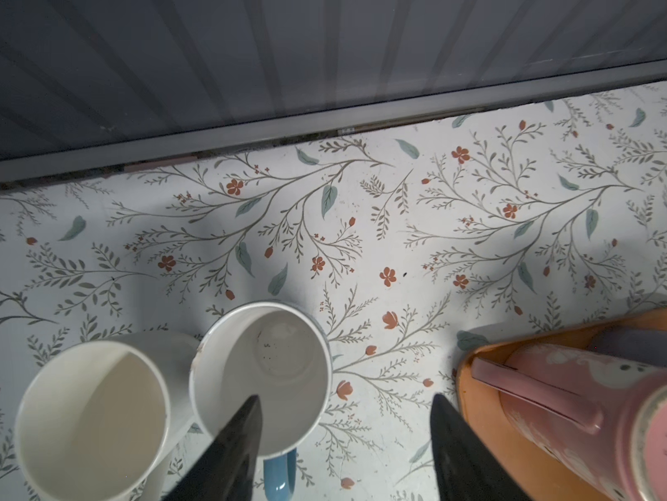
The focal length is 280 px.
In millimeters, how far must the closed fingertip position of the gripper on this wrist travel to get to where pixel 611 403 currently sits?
178

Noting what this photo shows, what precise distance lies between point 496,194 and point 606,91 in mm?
183

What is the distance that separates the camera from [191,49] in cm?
22.3

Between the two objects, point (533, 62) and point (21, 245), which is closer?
point (21, 245)

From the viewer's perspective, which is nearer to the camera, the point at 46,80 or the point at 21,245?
the point at 46,80

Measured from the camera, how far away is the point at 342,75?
10.87 inches

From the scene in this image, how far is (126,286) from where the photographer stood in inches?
10.65

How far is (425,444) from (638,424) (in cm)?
15.8

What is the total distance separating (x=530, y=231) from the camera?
0.940ft

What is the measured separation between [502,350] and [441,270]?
0.092 m

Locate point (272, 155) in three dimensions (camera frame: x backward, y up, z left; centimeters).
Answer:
(-29.0, 9.1, 6.1)

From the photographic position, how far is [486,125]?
300mm

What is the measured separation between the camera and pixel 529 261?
0.282 meters

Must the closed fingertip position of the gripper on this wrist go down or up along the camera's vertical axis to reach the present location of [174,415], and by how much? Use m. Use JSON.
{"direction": "down", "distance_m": 0.038}

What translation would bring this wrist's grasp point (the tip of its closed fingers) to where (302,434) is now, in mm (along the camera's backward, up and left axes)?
(-68, -48, 21)

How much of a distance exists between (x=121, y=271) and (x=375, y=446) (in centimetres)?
28.2

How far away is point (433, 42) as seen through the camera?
25.7 centimetres

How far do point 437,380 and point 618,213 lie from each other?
261 mm

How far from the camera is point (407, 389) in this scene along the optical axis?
0.264 m

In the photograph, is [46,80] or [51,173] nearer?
[46,80]

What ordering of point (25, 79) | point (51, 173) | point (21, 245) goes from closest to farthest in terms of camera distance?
point (25, 79)
point (21, 245)
point (51, 173)

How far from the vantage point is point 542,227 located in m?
0.287

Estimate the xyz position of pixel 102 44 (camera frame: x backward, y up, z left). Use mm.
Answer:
(-208, 137, 164)

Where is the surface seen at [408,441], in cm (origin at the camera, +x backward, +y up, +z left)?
(-25.8, -16.5, -7.0)

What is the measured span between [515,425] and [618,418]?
4.44 inches

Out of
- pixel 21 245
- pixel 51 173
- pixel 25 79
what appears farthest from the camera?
pixel 51 173

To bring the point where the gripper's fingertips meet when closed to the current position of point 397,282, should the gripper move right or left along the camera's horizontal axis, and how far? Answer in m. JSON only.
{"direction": "right", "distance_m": 0.060}
